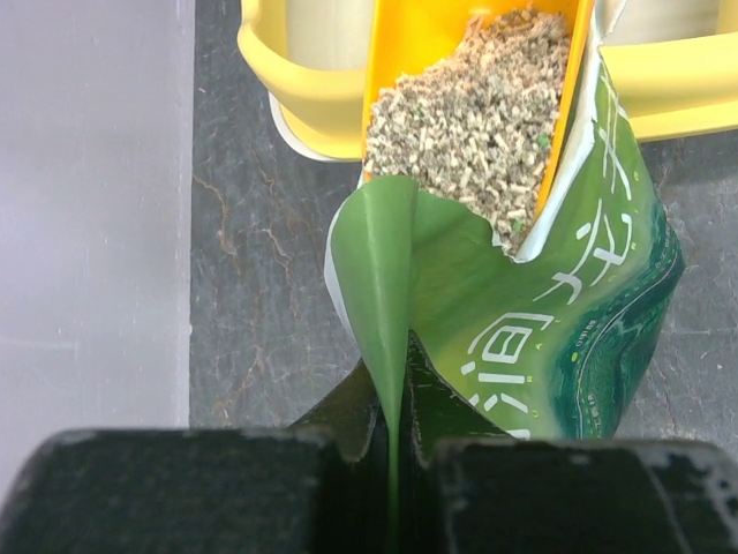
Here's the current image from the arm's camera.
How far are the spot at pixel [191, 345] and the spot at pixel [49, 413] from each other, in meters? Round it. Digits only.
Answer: 0.14
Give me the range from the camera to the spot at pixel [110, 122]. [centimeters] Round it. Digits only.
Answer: 49
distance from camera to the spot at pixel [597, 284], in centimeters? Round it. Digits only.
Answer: 19
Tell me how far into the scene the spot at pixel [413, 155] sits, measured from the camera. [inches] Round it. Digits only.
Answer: 6
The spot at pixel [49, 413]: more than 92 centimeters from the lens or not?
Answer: No
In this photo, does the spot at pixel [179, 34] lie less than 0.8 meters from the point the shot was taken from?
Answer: Yes
